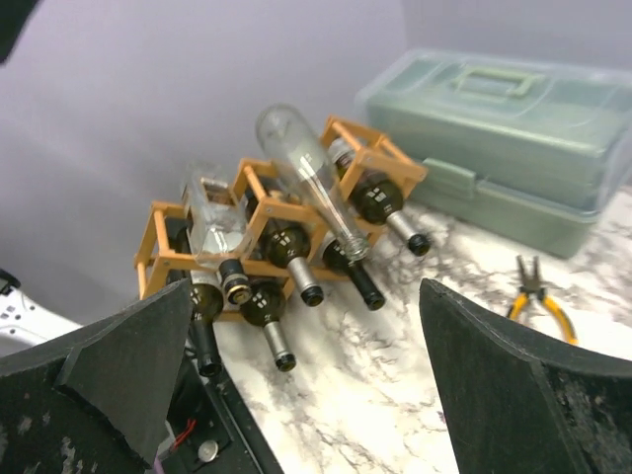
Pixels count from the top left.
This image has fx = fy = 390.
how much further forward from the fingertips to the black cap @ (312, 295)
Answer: Something like 181 millimeters.
